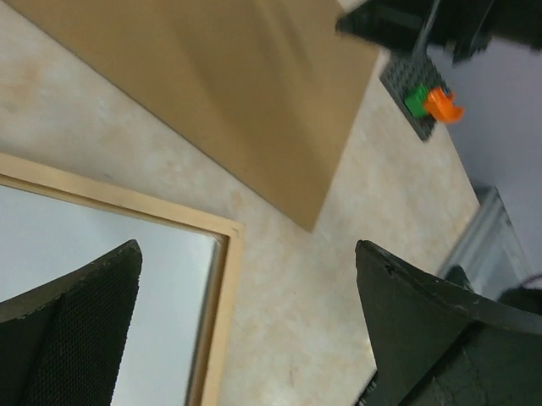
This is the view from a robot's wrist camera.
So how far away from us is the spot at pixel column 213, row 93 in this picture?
About 36.0 cm.

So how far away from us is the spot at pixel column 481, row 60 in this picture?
About 60.1 cm.

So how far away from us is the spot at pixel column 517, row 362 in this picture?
About 6.3 cm.

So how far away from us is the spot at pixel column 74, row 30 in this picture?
About 28.7 cm.

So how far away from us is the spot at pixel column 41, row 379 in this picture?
About 7.2 cm.

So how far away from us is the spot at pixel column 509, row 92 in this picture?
About 61.0 cm.

